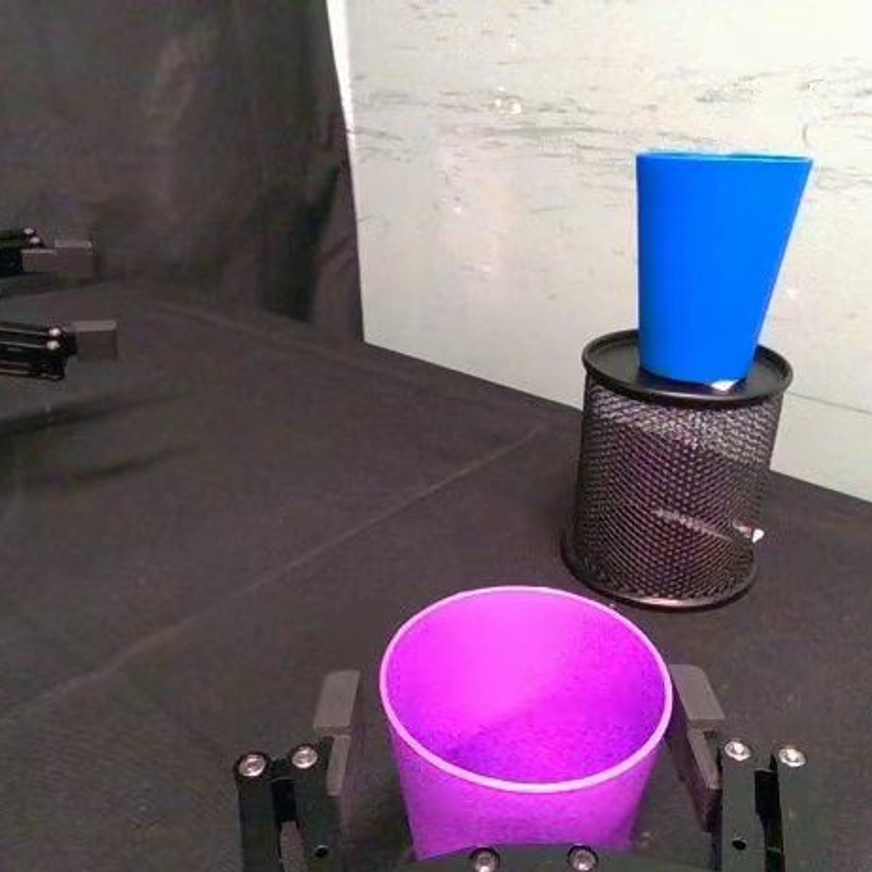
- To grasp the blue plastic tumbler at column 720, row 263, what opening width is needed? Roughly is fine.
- 5 centimetres.
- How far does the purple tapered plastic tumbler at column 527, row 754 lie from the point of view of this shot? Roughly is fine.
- 21 centimetres.
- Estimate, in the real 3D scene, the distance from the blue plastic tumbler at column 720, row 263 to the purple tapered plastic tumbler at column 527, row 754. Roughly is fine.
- 18 centimetres.
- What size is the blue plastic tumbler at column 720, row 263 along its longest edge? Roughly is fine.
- 9 centimetres.
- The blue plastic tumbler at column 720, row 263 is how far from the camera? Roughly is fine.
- 26 centimetres.
